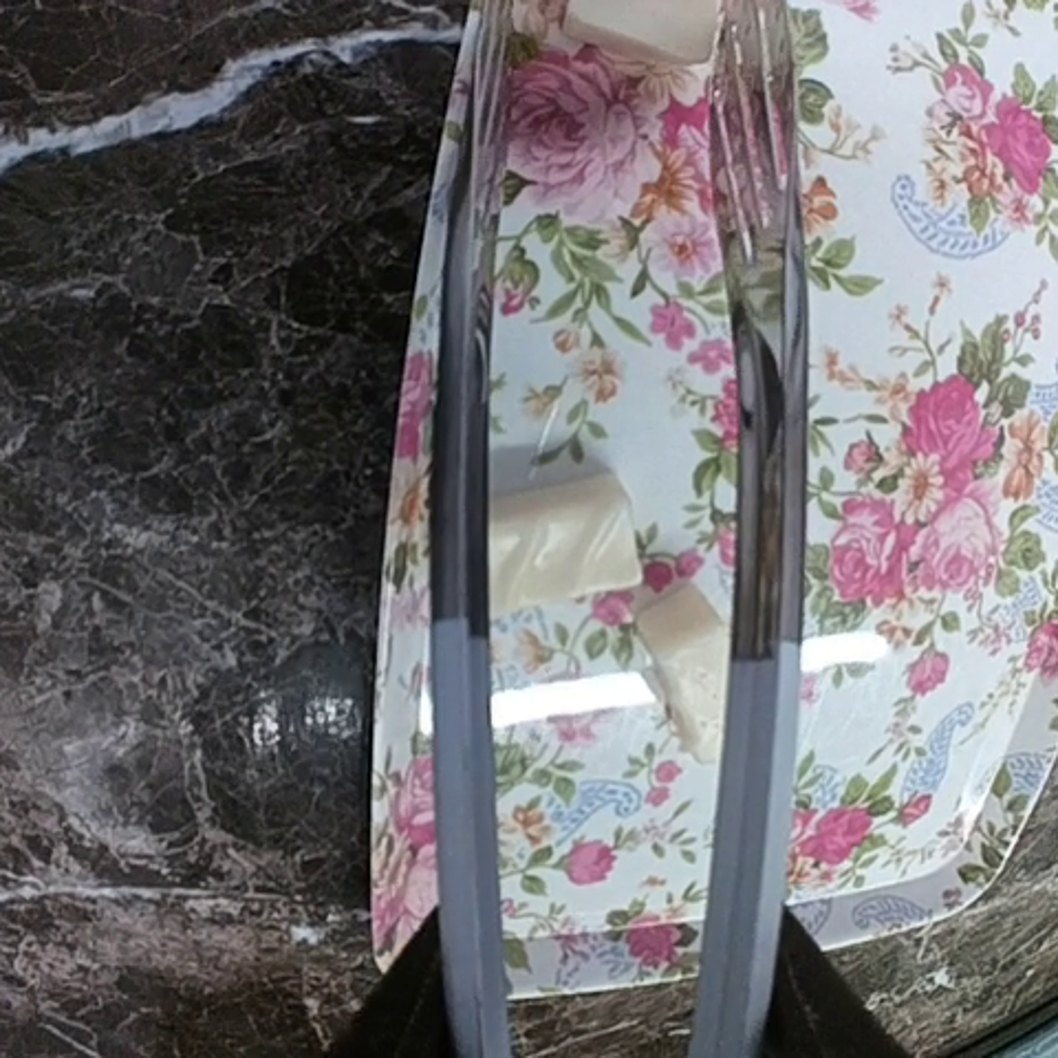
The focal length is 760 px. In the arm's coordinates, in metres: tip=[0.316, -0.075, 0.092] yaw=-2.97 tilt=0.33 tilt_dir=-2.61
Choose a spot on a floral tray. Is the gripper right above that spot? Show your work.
Floral tray: pixel (999, 148)
Going straight down, the gripper lands at: (499, 687)
Gap right in the image ~ 0.130 m
Gap up in the image ~ 0.123 m
Image right, in the arm's axes = (cos(yaw), sin(yaw)) = (cos(-2.97), sin(-2.97)) = (-0.985, -0.171)
Image up, in the arm's axes = (-sin(yaw), cos(yaw)) = (0.171, -0.985)
Move = gap right * image right + gap up * image up = 0.130 * (-0.985, -0.171) + 0.123 * (0.171, -0.985) = (-0.107, -0.143) m
New position = tip + move = (0.316, -0.075) + (-0.107, -0.143) = (0.209, -0.218) m
Length of the move = sqrt((-0.107)**2 + (-0.143)**2) = 0.179 m
Lined up (within 0.02 m)? 0.179 >= 0.02, so no
